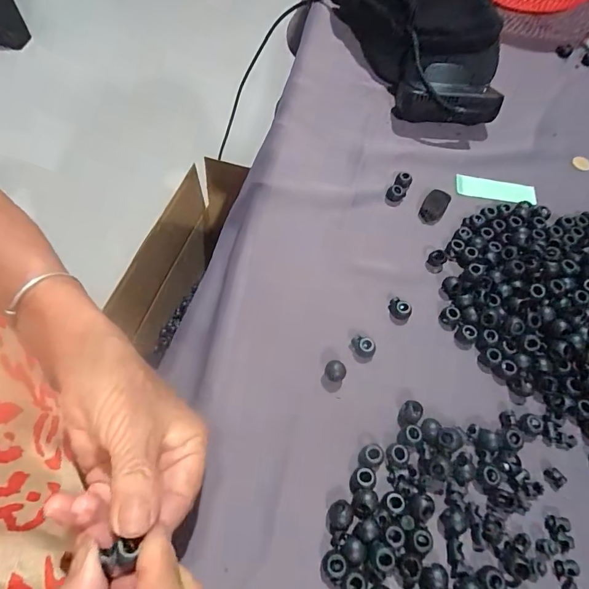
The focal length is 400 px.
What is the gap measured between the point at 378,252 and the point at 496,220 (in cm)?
11.7

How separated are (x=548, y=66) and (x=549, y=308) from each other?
375 mm

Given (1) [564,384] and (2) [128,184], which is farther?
(2) [128,184]

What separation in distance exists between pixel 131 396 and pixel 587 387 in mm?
316

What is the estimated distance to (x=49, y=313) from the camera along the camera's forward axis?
0.26 m

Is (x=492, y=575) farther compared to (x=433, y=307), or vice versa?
(x=433, y=307)

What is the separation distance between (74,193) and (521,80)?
1089mm

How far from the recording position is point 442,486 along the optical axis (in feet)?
0.91

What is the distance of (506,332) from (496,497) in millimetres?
121

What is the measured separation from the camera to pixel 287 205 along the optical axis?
38.6cm

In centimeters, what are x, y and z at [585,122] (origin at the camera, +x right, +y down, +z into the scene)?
(32.8, -19.4, 45.7)

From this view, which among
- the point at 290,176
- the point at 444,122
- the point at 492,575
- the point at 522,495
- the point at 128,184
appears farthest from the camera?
the point at 128,184

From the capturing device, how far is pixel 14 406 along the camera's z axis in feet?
0.66

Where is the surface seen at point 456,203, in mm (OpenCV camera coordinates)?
(156, -87, 389)

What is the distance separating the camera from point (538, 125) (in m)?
0.45

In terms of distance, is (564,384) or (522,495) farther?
(564,384)

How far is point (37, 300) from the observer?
0.26 m

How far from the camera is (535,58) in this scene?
1.703 ft

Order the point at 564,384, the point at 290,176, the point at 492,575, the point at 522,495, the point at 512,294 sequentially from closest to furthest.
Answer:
1. the point at 492,575
2. the point at 522,495
3. the point at 564,384
4. the point at 512,294
5. the point at 290,176

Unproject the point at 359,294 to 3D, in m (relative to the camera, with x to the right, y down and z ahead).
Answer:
(0.057, 0.000, 0.355)

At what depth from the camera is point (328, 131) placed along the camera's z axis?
1.403 ft

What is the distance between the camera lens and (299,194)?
39.0cm

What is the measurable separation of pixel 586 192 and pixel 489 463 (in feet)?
1.05
